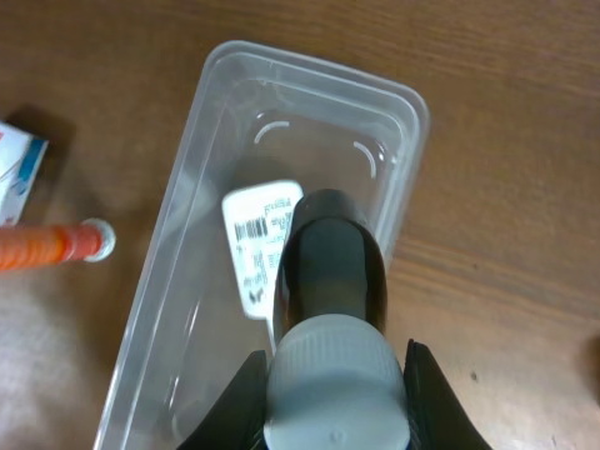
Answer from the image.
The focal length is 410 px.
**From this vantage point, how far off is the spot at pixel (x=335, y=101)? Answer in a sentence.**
From where the picture was taken, the spot at pixel (x=335, y=101) is about 24.4cm away.

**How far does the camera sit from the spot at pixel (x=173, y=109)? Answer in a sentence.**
The z-distance from the camera to the spot at pixel (x=173, y=109) is 34.0cm.

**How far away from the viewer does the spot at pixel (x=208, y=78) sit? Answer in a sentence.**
The distance from the camera to the spot at pixel (x=208, y=78) is 23.3cm.

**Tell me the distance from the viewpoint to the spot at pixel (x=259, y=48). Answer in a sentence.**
The spot at pixel (x=259, y=48) lies at roughly 23.1cm from the camera.

